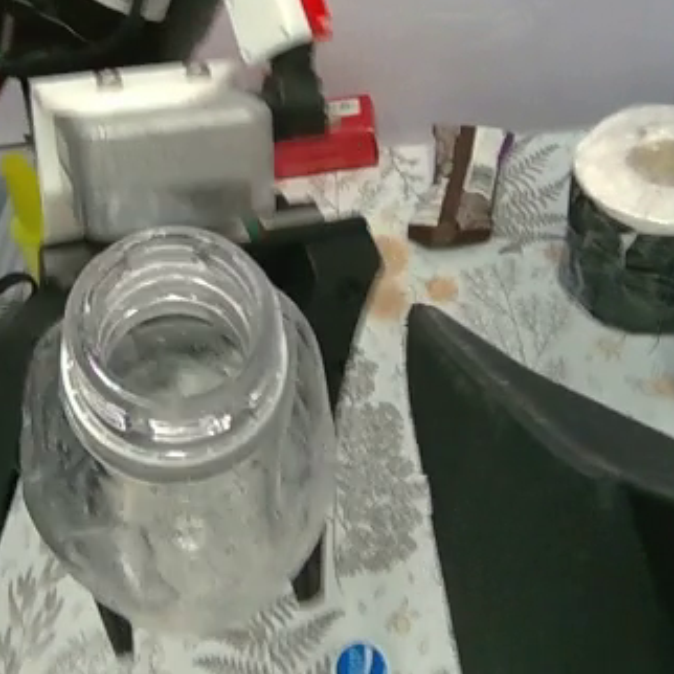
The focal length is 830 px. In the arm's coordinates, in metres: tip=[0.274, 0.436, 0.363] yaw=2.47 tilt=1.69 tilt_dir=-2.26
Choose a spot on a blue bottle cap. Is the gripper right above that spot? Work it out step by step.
Blue bottle cap: at (361, 670)
Going straight down, the gripper lands at: (234, 374)
Offset right in the picture ≈ 0.001 m
Offset up in the picture ≈ 0.043 m, ignoring height (the point only appears below the landing spot because of the viewpoint)
Picture right, in the arm's axes = (cos(yaw), sin(yaw)) = (cos(2.47), sin(2.47)) = (-0.783, 0.622)
Picture up, in the arm's axes = (-sin(yaw), cos(yaw)) = (-0.622, -0.783)
Move = offset right × picture right + offset up × picture up = 0.001 × (-0.783, 0.622) + 0.043 × (-0.622, -0.783) = (-0.028, -0.033) m
Target = tip + move = (0.274, 0.436) + (-0.028, -0.033) = (0.246, 0.403) m
Distance to move = √((-0.028)² + (-0.033)²) = 0.043 m
Lined up (within 0.02 m)? 0.043 ≥ 0.02, so no
